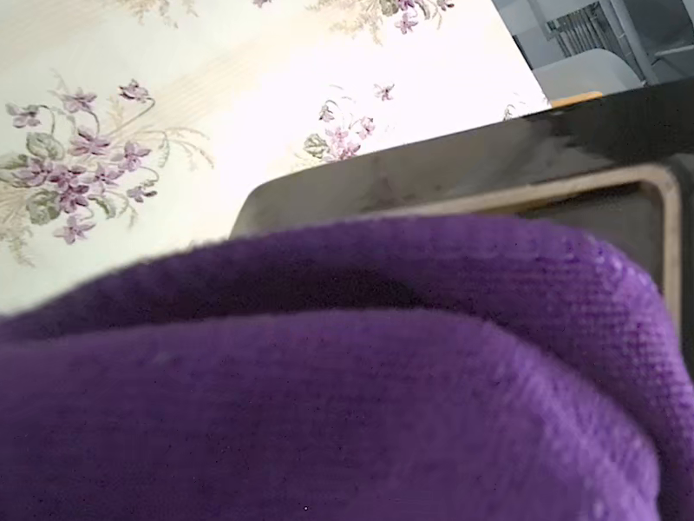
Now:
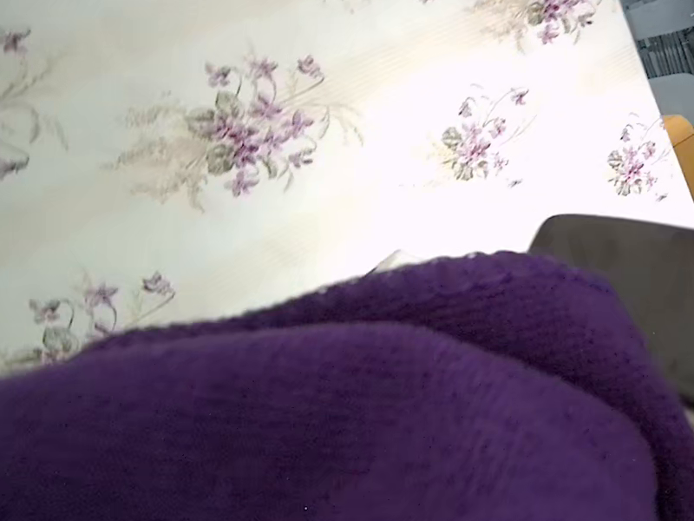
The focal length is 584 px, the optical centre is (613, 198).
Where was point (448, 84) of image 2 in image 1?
[302, 89]
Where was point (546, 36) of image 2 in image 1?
[404, 26]
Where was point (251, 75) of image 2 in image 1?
[65, 110]
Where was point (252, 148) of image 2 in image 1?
[80, 190]
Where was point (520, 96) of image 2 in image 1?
[385, 92]
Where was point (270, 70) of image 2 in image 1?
[87, 102]
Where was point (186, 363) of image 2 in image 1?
on the gripper
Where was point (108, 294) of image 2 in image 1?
out of view
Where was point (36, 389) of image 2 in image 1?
on the gripper
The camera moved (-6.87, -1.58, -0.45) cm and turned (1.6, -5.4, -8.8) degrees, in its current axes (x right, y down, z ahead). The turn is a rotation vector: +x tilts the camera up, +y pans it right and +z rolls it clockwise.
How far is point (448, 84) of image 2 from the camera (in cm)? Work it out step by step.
Same point in image 1: (302, 89)
Lens distortion: small, but non-square pixels can throw off triangulation
Depth by eye ≈ 66.9 cm
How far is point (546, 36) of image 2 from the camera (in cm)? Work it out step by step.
Same point in image 1: (404, 26)
Lens distortion: small, but non-square pixels can throw off triangulation
Depth by eye ≈ 72.8 cm
